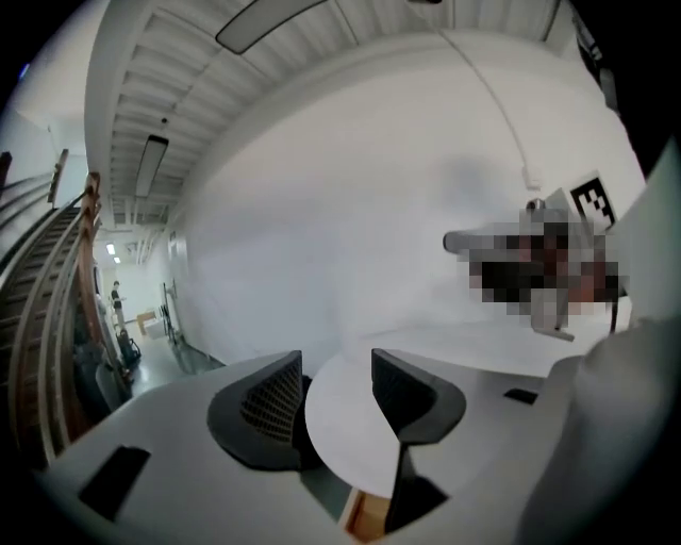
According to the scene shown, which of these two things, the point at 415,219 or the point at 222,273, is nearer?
the point at 415,219

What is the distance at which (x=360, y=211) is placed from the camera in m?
0.689

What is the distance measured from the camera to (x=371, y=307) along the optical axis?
0.717 meters

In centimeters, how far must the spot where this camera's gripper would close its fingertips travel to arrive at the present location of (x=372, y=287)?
61.3

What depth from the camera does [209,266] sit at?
136.0 centimetres

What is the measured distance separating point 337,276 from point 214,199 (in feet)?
4.742

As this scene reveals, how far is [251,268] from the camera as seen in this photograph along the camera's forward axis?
1.047m

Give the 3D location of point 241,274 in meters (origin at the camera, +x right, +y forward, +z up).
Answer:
(-0.744, 1.113, -0.013)

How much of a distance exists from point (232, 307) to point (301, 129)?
143.4cm

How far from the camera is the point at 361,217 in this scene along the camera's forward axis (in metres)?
0.690

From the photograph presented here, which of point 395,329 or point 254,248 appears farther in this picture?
point 254,248

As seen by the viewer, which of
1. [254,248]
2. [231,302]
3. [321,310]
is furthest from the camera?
[231,302]

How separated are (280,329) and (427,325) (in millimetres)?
862

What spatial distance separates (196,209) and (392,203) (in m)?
2.107

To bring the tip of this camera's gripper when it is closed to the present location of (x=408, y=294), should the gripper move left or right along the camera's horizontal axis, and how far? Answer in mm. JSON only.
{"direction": "right", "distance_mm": 285}

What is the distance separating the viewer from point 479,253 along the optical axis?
12.7 centimetres

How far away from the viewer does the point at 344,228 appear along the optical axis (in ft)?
2.394

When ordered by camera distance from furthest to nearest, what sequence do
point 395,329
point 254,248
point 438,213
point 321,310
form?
point 254,248
point 321,310
point 395,329
point 438,213

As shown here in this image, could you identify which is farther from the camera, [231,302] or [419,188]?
[231,302]

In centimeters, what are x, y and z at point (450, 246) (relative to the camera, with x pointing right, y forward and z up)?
(12.3, 15.4, 2.9)

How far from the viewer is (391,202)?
628 mm

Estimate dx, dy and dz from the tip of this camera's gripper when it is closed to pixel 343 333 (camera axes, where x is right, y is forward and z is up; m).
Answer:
(0.015, 0.685, -0.263)

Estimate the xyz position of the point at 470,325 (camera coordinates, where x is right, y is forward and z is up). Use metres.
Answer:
(0.550, 0.539, -0.221)

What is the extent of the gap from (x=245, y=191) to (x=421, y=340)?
4.654ft

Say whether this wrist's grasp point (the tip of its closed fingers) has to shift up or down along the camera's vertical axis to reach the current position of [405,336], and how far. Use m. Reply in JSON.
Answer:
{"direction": "down", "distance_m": 0.226}

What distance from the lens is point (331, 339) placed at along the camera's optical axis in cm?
82.9

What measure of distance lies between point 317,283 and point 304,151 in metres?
0.747
